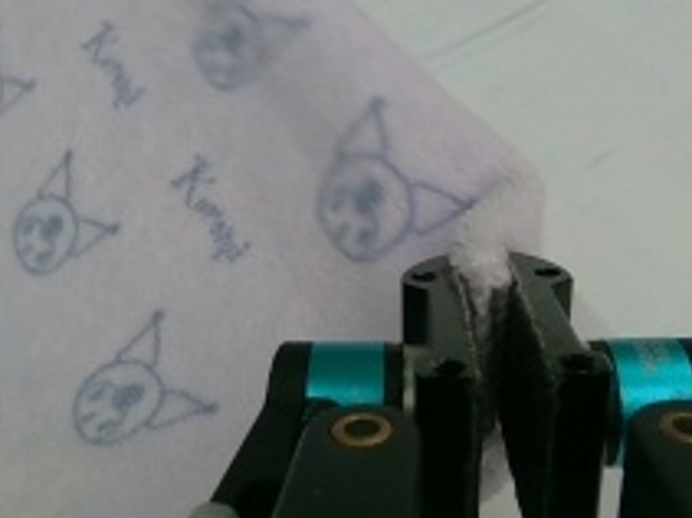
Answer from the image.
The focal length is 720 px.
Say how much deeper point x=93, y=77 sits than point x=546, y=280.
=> 12 cm
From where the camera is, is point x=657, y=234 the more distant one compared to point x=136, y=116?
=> no
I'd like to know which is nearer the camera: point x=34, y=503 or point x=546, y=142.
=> point x=34, y=503
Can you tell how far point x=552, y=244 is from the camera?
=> 18 cm
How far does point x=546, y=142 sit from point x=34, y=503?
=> 16 cm
